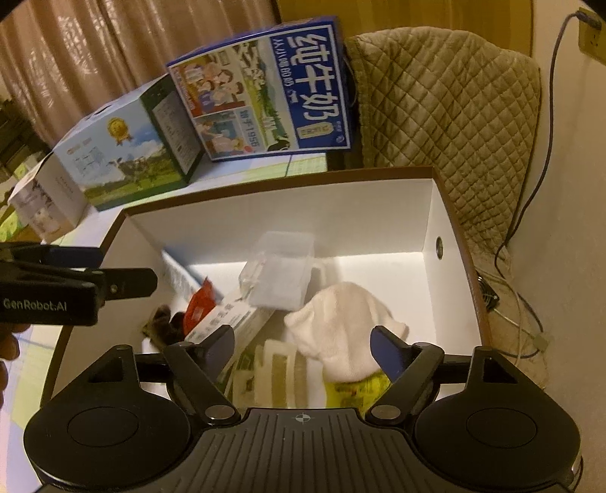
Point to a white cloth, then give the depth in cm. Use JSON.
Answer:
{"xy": [343, 326], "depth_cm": 22.5}

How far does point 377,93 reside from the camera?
0.399m

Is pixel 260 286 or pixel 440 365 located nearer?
pixel 440 365

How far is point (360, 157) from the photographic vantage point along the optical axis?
1.611 feet

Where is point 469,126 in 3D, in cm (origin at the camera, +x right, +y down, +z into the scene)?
(32.0, -26.0, 42.8)

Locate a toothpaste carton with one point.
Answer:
(222, 320)

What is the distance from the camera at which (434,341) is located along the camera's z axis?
0.240 meters

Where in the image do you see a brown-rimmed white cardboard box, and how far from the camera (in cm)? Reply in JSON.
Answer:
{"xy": [432, 212], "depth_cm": 24.1}

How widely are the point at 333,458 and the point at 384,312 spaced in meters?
0.220

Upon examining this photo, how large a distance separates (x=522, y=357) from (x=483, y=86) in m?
0.556

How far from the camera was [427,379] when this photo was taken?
0.230 feet

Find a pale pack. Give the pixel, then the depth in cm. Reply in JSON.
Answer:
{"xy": [270, 374], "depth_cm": 22.2}

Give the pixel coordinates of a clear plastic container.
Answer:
(278, 275)

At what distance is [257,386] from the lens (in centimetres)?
21.5

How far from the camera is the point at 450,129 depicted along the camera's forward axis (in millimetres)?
436

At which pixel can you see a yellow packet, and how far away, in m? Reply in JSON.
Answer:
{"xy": [356, 389], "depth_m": 0.221}

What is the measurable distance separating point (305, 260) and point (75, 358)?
0.880 ft

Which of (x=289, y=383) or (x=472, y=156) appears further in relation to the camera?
(x=472, y=156)

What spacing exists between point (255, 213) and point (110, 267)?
175 millimetres

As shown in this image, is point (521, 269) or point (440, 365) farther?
point (521, 269)

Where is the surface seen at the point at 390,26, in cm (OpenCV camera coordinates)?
(15.0, -40.3, 34.0)

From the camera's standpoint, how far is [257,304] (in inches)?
9.97

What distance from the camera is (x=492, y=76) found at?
342 millimetres
